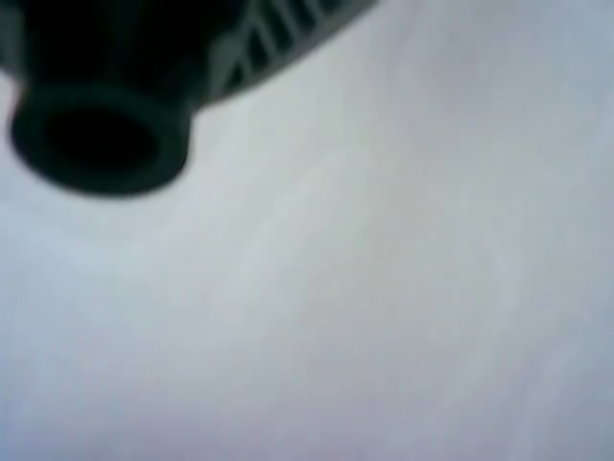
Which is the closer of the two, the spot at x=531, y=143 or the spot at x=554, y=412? spot at x=531, y=143
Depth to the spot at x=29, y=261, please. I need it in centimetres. 21.9
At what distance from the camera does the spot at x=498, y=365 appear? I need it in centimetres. 24.0
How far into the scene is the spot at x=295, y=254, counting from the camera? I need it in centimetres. 22.1
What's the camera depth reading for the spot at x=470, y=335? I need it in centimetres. 23.5
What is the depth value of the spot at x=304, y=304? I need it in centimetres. 22.9
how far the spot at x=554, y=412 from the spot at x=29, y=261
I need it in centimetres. 29.6
